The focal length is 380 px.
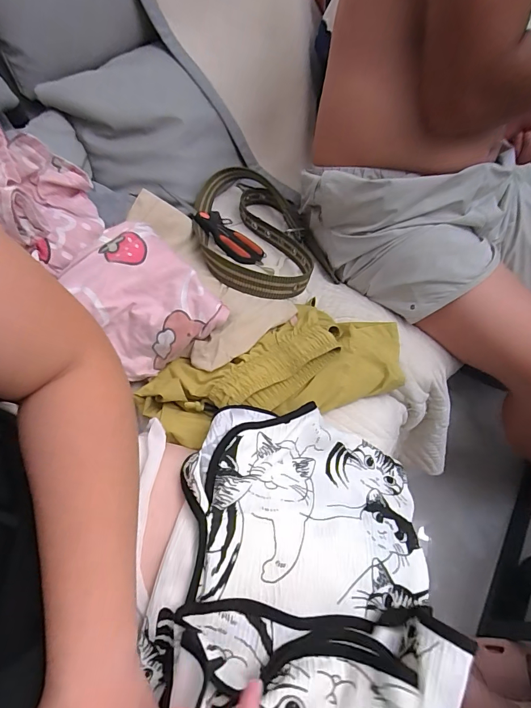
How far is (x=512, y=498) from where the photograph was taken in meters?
0.84

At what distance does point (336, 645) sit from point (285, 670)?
0.04 metres

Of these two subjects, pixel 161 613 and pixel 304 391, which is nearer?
pixel 161 613

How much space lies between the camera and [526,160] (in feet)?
2.34

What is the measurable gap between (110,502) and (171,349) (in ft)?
0.80

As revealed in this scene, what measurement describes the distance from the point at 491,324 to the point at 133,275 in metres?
0.48

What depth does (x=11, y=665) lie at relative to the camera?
21.5 cm

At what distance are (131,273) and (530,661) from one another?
0.83 metres

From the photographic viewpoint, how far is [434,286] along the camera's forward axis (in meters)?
0.55

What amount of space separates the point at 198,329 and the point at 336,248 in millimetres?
285

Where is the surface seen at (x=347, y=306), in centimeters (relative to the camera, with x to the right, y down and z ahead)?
(13.1, -7.6, 61.3)

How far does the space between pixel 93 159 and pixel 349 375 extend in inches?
22.99

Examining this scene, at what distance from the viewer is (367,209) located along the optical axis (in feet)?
1.83

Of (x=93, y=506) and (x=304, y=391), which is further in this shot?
(x=304, y=391)

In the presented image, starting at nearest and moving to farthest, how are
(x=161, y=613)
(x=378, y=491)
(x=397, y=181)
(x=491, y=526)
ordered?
(x=161, y=613)
(x=378, y=491)
(x=397, y=181)
(x=491, y=526)

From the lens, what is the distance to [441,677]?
0.27 m

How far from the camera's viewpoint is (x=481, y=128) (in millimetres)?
524

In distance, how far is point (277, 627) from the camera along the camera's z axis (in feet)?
1.00

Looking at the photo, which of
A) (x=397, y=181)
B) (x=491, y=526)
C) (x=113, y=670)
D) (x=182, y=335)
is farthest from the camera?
(x=491, y=526)

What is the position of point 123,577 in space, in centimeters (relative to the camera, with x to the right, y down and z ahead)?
(-9.3, 14.6, 25.1)

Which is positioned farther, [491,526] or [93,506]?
[491,526]

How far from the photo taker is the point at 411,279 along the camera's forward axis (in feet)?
1.85

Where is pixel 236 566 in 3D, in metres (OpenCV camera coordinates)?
(-0.024, 0.176, 0.318)
